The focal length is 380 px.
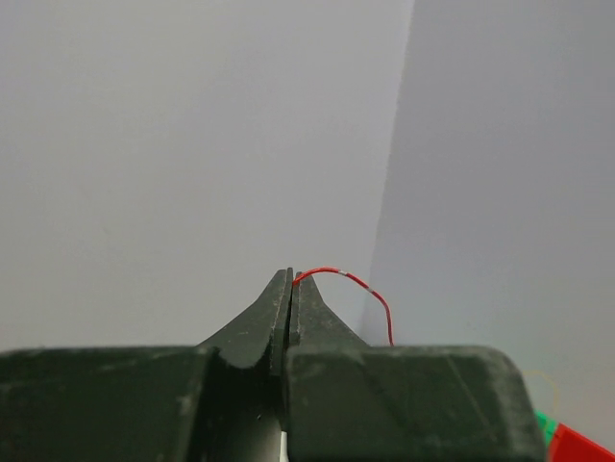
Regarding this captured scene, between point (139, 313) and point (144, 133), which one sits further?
point (139, 313)

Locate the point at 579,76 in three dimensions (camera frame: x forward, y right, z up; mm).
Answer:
(523, 379, 224)

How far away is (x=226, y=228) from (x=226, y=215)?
0.02 meters

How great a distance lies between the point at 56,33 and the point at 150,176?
0.12 meters

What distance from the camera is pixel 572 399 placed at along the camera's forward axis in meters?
0.65

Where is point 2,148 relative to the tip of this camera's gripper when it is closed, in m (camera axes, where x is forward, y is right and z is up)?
(0.104, -0.204, 0.076)

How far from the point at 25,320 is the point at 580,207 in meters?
0.70

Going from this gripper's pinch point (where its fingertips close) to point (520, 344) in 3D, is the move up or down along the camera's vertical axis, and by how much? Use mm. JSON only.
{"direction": "down", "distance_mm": 177}

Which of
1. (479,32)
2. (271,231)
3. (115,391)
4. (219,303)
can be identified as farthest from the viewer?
(479,32)

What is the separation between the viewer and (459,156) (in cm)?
64.2

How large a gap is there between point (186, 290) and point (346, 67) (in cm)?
37.0

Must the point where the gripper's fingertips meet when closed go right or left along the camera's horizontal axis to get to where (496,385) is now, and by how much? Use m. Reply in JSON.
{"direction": "right", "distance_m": 0.022}

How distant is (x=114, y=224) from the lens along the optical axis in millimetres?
327

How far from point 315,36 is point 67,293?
0.38m

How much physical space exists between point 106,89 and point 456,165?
0.55 m

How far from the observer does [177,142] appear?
1.122 ft

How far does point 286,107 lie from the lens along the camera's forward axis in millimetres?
445

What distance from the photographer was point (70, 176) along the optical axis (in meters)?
0.29

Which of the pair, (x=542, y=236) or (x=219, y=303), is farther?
(x=542, y=236)

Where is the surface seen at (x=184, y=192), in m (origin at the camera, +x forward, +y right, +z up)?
(0.359, -0.120, 0.042)

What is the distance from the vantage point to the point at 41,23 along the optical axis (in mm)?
254

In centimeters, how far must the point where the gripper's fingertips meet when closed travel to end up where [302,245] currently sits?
41.2

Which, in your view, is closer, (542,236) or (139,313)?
(139,313)

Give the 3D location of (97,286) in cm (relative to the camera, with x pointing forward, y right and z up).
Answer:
(33.0, -18.8, -4.4)

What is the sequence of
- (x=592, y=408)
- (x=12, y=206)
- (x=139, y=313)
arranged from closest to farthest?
(x=12, y=206) < (x=139, y=313) < (x=592, y=408)

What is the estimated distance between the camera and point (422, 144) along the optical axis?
67.3 cm

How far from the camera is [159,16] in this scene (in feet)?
1.01
